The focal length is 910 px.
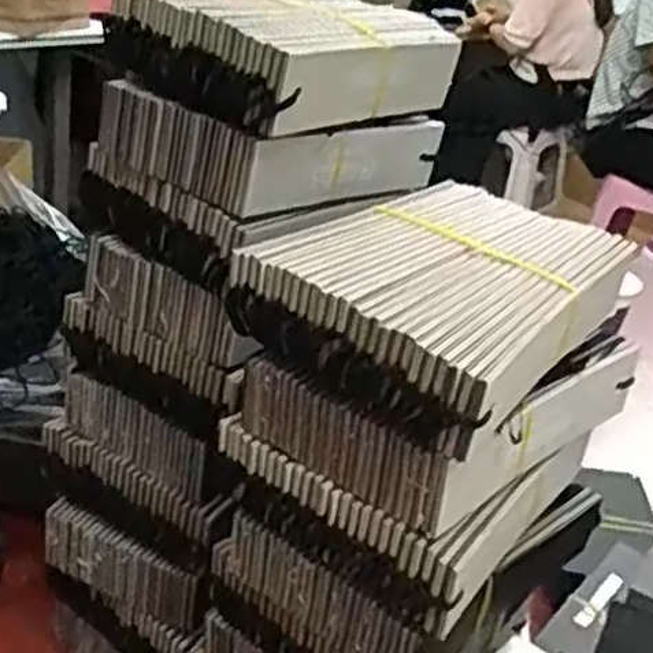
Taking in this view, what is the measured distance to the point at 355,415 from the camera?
0.313m

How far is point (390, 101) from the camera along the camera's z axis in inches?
15.92

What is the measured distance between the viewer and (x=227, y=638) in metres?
0.410

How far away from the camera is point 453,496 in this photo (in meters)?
0.311

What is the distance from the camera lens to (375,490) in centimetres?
32.0

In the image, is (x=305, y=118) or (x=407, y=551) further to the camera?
(x=305, y=118)

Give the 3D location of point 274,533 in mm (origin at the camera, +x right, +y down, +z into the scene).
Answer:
(-21, 82, 360)

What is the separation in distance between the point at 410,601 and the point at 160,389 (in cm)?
15.5

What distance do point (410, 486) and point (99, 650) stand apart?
0.268 metres

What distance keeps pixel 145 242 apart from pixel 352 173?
0.097m

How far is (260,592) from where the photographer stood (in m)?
0.379

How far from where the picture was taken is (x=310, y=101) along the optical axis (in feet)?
1.146

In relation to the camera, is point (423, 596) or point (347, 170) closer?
point (423, 596)

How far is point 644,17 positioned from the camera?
263.4 centimetres

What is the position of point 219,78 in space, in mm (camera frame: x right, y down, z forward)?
(-42, -97, 353)

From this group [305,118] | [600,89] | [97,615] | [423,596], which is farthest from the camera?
[600,89]

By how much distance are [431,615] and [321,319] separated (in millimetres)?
109

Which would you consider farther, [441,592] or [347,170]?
[347,170]

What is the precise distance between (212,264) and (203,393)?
0.063 m

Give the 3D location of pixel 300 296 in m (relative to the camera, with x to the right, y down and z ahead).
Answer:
(-0.009, -0.010, 0.312)

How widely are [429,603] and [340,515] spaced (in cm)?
4.3

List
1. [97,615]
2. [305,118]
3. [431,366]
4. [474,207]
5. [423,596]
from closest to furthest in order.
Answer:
[431,366] → [423,596] → [305,118] → [474,207] → [97,615]

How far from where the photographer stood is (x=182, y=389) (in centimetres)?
40.8
